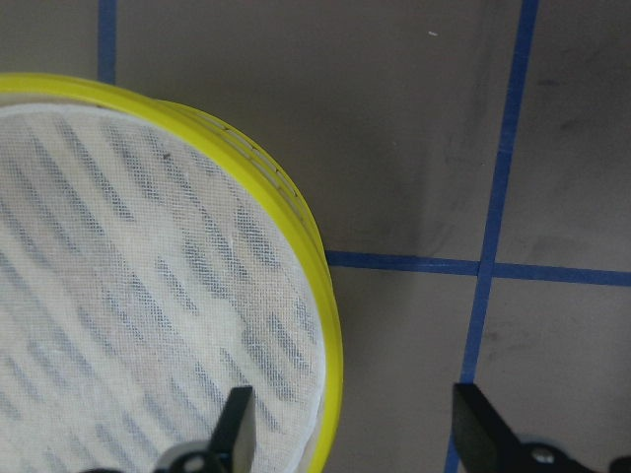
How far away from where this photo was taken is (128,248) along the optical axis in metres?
0.202

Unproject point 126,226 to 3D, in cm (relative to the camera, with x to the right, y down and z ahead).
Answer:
(-8.3, -0.5, 19.9)

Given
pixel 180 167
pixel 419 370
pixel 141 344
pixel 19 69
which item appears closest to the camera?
pixel 180 167

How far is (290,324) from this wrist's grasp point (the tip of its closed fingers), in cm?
5.8

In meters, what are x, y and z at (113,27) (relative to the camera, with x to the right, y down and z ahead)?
(-0.116, -0.119, 0.260)

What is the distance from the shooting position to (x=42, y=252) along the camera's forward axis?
200mm

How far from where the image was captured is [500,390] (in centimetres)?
32.0

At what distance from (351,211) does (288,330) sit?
0.342 feet

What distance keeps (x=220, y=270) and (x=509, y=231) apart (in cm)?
19.3

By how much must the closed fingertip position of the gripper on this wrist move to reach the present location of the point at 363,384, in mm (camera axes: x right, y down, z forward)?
(19, 44, 153)

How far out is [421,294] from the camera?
30.3cm

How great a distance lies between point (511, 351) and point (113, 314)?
253mm

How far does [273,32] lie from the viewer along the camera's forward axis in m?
0.265

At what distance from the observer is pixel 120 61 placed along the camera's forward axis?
264 millimetres

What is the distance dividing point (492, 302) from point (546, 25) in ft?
0.574

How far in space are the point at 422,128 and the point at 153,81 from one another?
0.162 m

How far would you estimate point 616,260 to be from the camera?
30.6cm

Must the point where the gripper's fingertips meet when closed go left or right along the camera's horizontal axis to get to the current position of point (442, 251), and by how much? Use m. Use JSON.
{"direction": "right", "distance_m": 0.069}

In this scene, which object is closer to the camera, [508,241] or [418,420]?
[508,241]

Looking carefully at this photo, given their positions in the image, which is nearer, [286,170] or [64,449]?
[64,449]

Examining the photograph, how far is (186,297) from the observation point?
0.679 ft

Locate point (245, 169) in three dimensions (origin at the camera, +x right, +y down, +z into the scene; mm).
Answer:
(-25, -23, 160)

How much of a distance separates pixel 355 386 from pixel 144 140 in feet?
0.700

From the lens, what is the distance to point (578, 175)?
293 millimetres

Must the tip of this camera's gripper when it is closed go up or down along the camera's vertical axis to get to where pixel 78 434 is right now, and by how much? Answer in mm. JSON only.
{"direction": "down", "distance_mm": 35}

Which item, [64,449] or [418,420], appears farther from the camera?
[418,420]

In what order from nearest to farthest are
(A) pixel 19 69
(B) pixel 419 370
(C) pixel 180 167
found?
1. (C) pixel 180 167
2. (A) pixel 19 69
3. (B) pixel 419 370
